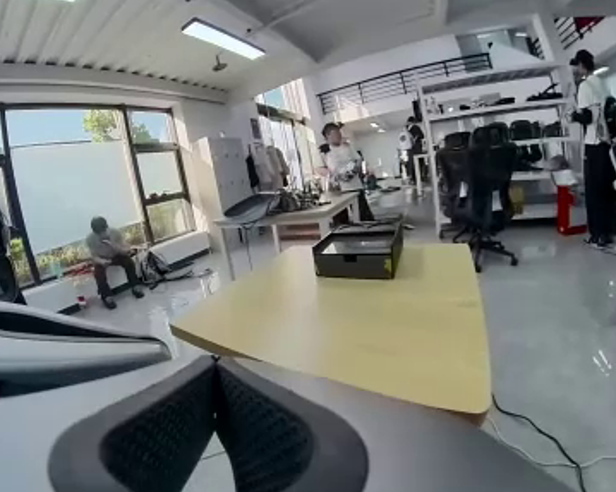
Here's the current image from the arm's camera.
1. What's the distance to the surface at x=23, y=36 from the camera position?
Maybe 617.4 cm.
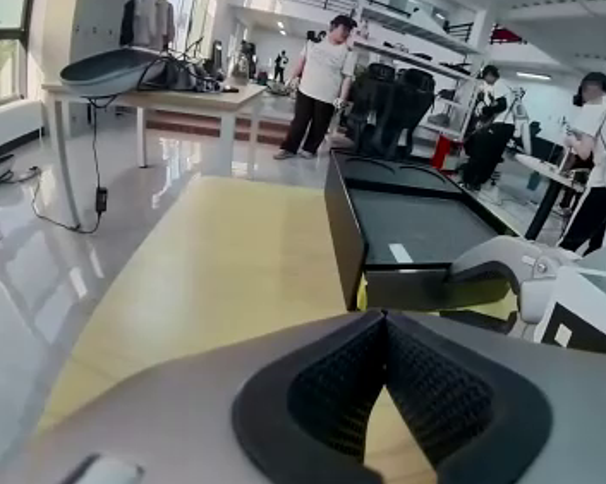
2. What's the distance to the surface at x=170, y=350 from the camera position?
Maybe 156.7 cm.
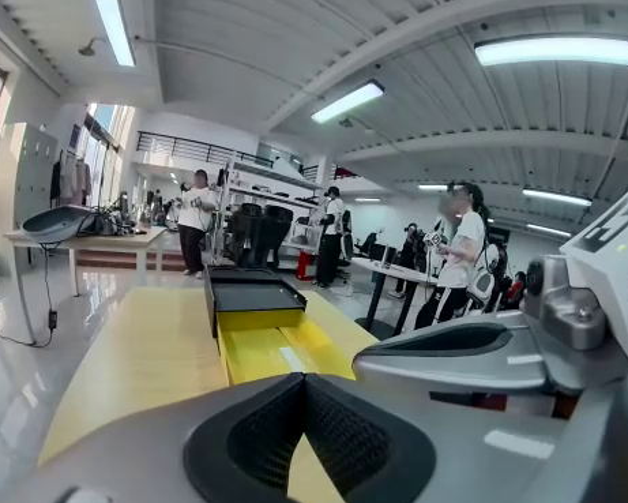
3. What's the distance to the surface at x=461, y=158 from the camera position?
Maybe 2016.9 cm.
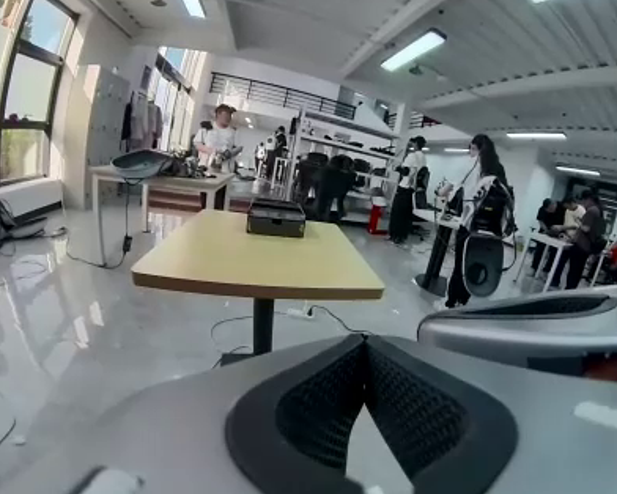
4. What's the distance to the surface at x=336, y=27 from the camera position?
Maybe 1477.1 cm.
